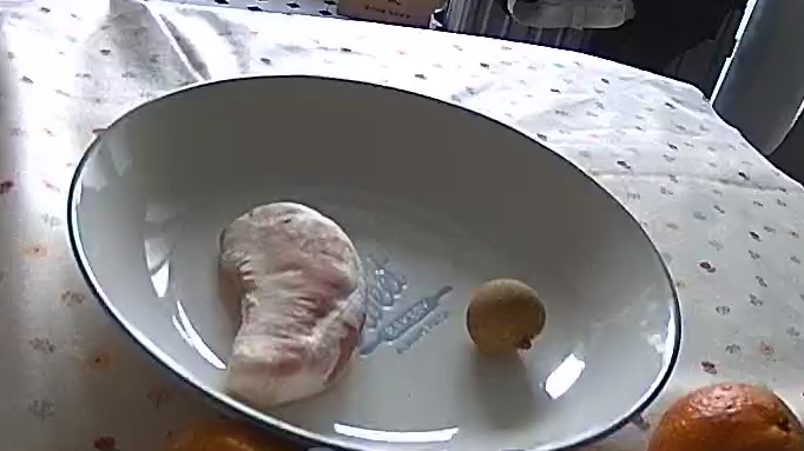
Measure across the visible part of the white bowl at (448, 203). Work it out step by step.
True size ≈ 20.1 cm
Opposite edges: (70, 198), (679, 343)
Size in pixels = √((679 − 70)² + (343 − 198)²) = 626 px
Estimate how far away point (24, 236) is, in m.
0.283
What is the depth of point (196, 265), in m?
0.296
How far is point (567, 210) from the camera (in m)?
0.348
